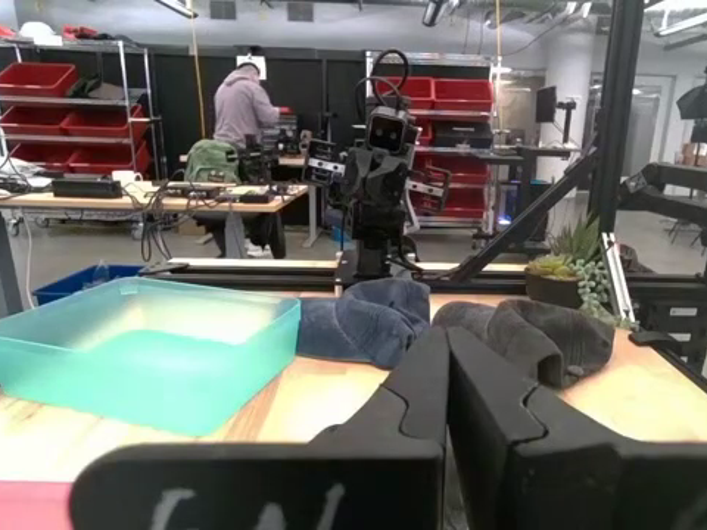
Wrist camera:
How far off is the spot at pixel x=651, y=376 from whoever took this picture?
Answer: 50.7 cm from the camera.
How far off is the spot at pixel x=497, y=340 from whoever took this picture?
Answer: 53.0 cm from the camera.
How far off is the spot at pixel x=573, y=315 from whoever took this picture?
Answer: 55.0 cm from the camera.
How far off is the spot at pixel x=584, y=92 from whoever took this picture?
Answer: 425.8 cm from the camera.
How far off is the spot at pixel x=71, y=342 from whoever took this picture?
Answer: 57.2 cm from the camera.
